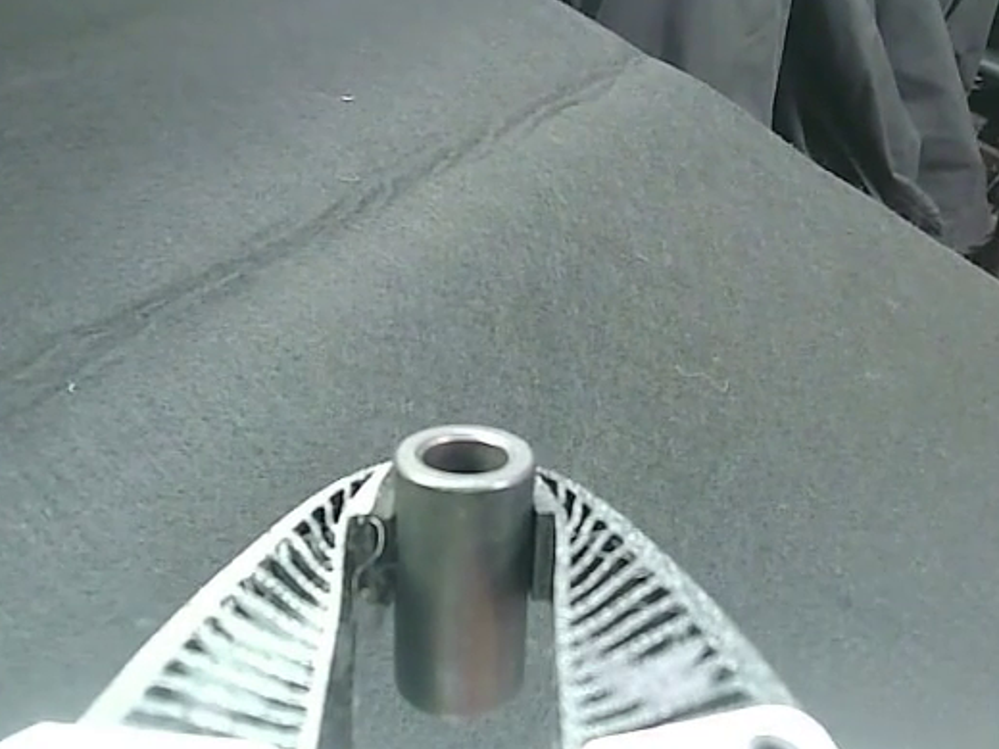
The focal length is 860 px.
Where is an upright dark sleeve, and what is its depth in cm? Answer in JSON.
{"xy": [460, 569], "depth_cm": 12.0}
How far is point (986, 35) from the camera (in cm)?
88.0
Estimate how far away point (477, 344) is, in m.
0.294
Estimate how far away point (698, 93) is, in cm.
43.7
